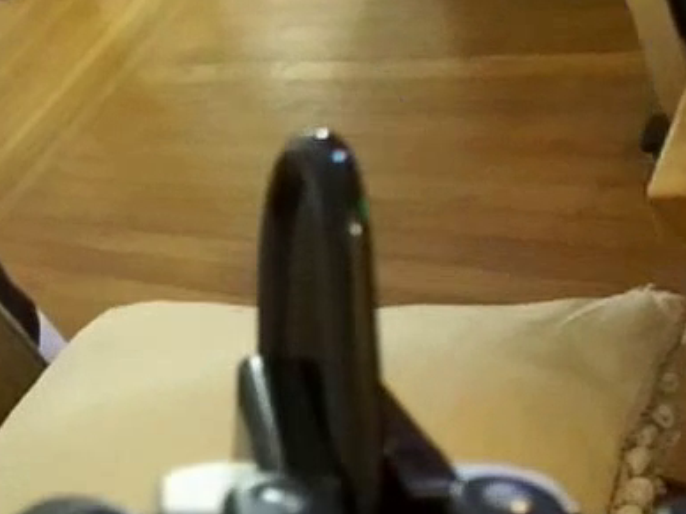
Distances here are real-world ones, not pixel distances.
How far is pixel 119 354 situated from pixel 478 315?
23.7 centimetres

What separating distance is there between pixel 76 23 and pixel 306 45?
0.716 meters

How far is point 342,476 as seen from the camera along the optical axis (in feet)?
0.461

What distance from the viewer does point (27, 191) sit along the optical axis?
2323 mm

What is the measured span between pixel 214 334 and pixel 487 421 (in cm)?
19.8

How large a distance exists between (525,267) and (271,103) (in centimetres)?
67.1

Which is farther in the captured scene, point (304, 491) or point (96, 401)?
point (96, 401)

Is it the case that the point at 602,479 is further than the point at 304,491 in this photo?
Yes

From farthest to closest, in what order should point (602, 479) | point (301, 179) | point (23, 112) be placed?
1. point (23, 112)
2. point (602, 479)
3. point (301, 179)

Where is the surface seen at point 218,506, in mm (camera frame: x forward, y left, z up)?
(130, 12, -25)

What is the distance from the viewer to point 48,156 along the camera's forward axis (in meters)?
2.390

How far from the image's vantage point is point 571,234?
1.676 metres

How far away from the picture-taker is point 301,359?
0.154 meters

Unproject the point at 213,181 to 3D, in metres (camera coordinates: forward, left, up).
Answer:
(2.094, 0.210, 0.123)

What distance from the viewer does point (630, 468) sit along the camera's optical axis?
716 mm

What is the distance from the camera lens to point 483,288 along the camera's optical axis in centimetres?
166.6

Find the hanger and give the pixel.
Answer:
[319,317]

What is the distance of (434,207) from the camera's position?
1.815 m
